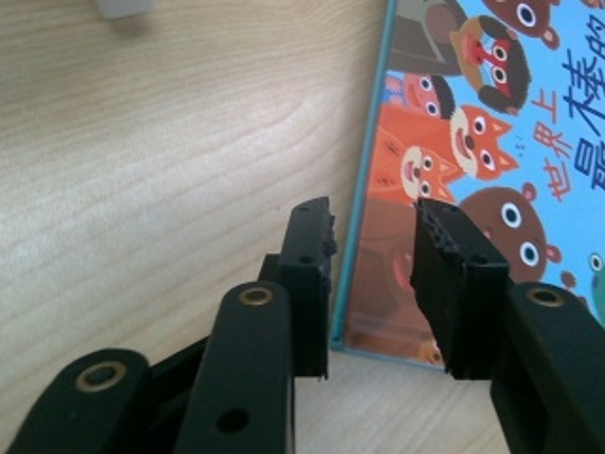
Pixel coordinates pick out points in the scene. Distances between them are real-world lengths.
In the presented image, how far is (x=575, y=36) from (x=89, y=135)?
22.0 centimetres

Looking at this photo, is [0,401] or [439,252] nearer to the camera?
[439,252]

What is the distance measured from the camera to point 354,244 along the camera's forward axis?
5.11 inches

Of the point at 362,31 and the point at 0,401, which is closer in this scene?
the point at 0,401

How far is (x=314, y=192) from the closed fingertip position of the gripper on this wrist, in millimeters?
40

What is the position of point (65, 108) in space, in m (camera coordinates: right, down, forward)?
(-0.068, -0.034, 0.123)

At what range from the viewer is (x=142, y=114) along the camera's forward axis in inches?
5.15

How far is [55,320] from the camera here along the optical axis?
0.111 metres

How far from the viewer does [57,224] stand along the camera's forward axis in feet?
0.382

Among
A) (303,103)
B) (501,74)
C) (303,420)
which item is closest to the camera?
(303,420)

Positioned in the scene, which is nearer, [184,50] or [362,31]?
[184,50]

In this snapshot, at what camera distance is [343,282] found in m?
0.124

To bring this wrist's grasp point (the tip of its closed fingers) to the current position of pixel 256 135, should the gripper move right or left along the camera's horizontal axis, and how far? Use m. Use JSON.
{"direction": "left", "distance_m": 0.034}

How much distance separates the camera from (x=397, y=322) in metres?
0.127

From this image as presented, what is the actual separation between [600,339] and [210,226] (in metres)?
0.104

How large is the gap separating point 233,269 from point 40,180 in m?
0.058

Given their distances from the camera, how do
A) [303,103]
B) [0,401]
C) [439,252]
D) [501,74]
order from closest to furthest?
1. [439,252]
2. [0,401]
3. [303,103]
4. [501,74]

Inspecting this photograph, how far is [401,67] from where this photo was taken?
0.530 ft

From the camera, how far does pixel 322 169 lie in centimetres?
14.8

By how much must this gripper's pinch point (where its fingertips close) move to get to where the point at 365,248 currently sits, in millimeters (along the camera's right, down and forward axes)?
(2, 5, 20)

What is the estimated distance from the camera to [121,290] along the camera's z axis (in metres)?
0.118

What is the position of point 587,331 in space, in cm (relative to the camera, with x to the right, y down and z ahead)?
(4.3, 1.6, 5.9)

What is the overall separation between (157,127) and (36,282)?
0.055m

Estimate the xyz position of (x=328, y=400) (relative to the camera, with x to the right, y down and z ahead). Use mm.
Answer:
(8, 55, 130)

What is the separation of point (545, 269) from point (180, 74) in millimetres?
151

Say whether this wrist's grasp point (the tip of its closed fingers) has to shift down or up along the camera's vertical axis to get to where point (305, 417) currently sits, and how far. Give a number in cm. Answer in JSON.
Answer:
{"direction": "down", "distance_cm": 5.7}
